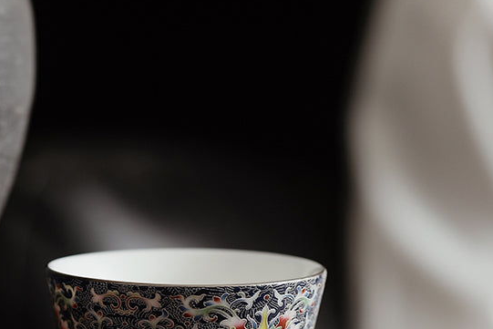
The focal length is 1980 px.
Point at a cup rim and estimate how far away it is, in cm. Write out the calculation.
Position in the image: (208, 282)
Opposite edges: (48, 265), (325, 272)
Span in pixels = √((325 − 48)² + (272 − 265)²) = 277 px
Actual span ≈ 8.1 cm
Distance = focal length × actual span / span in pixels = 1980 × 8.1 / 277 = 57.9 cm
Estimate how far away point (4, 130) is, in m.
0.63
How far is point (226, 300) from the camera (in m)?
0.51
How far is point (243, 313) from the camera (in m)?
0.51
